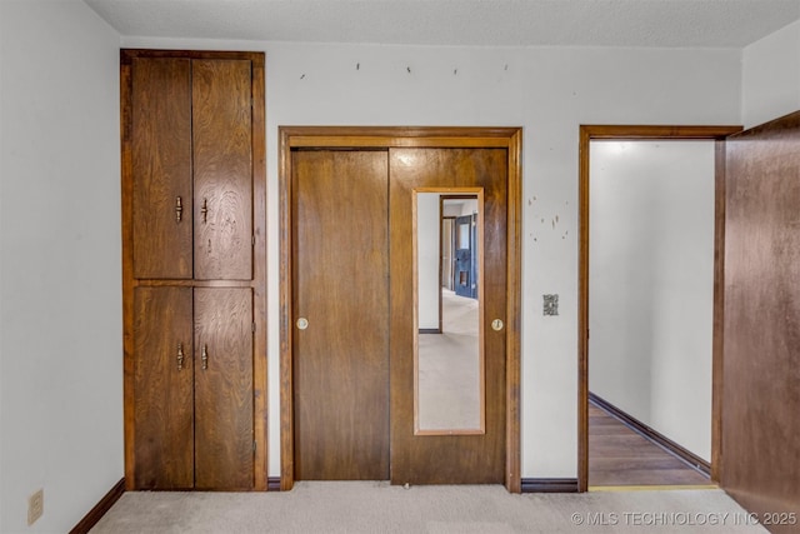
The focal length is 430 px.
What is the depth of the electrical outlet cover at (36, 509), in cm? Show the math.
Edge pixels: (42, 488), (29, 525)
Real size ~ 15.9 cm
Size in the image = sqrt((42 - 29)**2 + (525 - 488)**2) = 39 px
Depth = focal length * real size / size in the image = 430 * 15.9 / 39 = 175.3 cm
